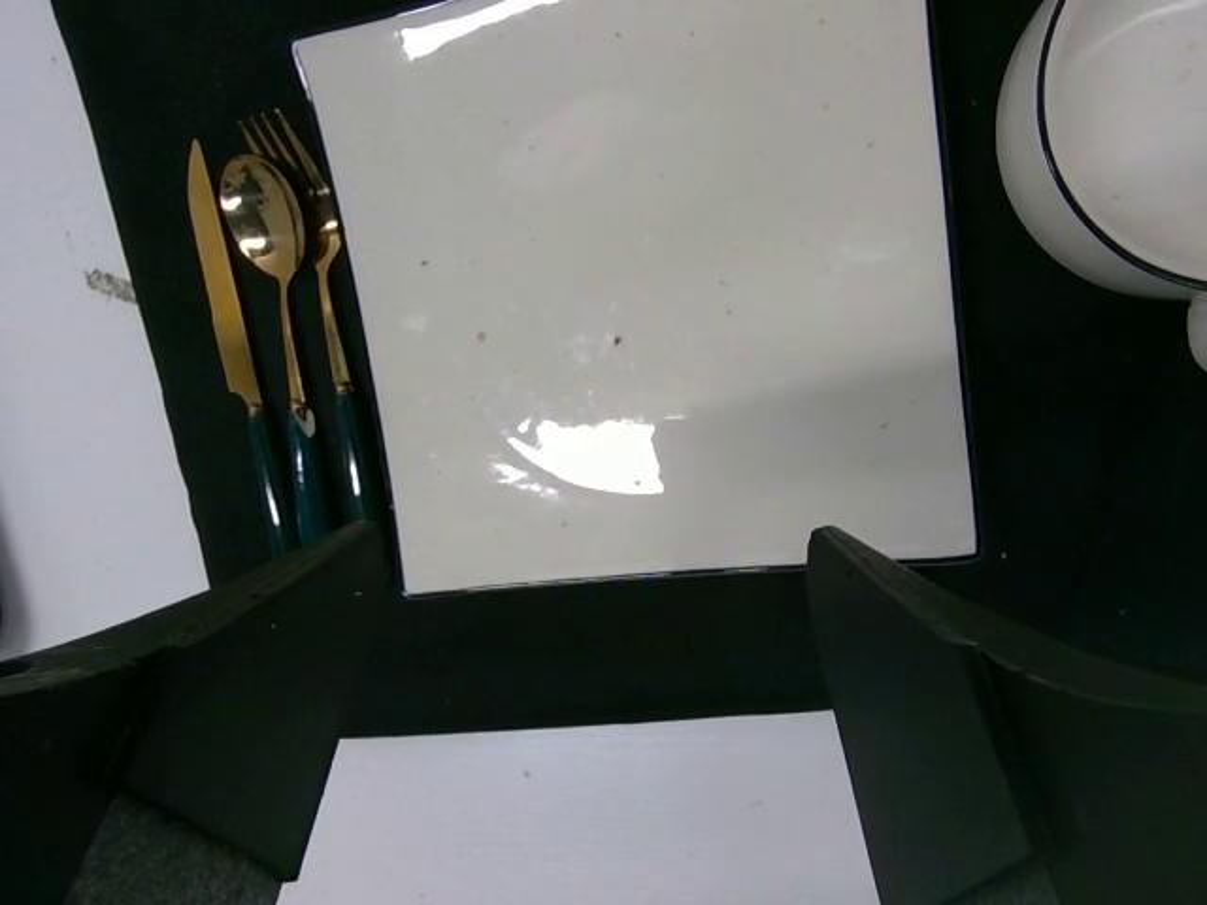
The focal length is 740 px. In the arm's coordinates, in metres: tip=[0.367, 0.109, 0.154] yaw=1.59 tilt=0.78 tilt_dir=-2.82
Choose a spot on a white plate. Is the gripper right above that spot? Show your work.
White plate: pixel (647, 227)
Going straight down, the gripper lands at: (701, 457)
Gap right in the picture ≈ -0.019 m
Gap up in the picture ≈ 0.080 m
Picture right, in the arm's axes = (cos(yaw), sin(yaw)) = (cos(1.59), sin(1.59)) = (-0.019, 1.000)
Picture up, in the arm's axes = (-sin(yaw), cos(yaw)) = (-1.000, -0.019)
Move = gap right × picture right + gap up × picture up = -0.019 × (-0.019, 1.000) + 0.080 × (-1.000, -0.019) = (-0.080, -0.021) m
Target = tip + move = (0.367, 0.109) + (-0.080, -0.021) = (0.287, 0.088) m
Distance to move = √((-0.080)² + (-0.021)²) = 0.083 m
Lined up (within 0.02 m)? 0.083 ≥ 0.02, so no
